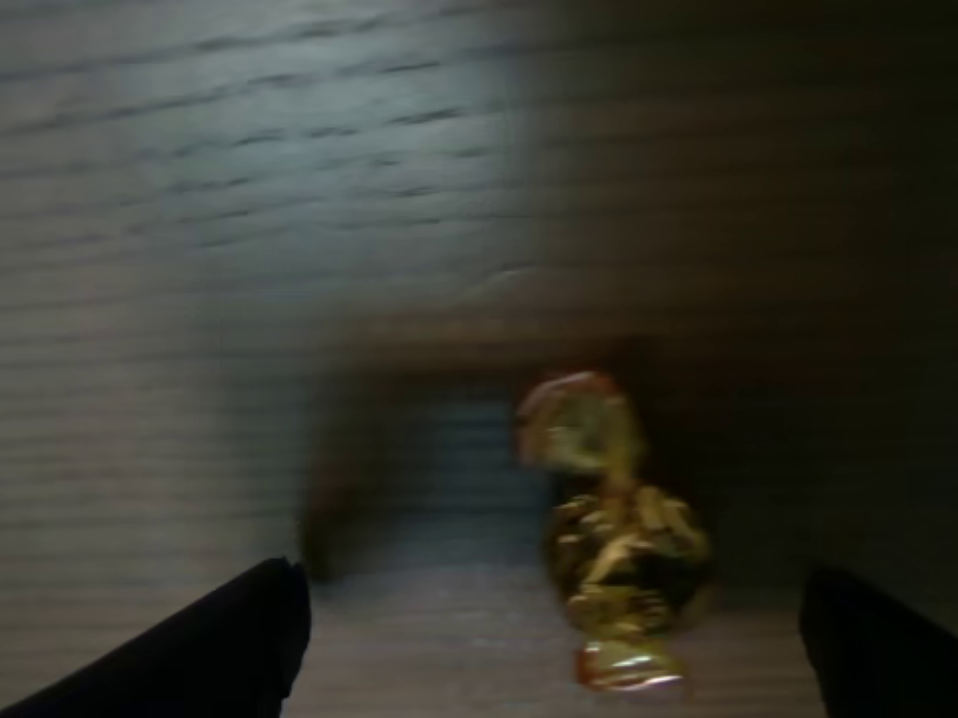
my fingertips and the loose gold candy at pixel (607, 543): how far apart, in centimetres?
around 2.1 cm
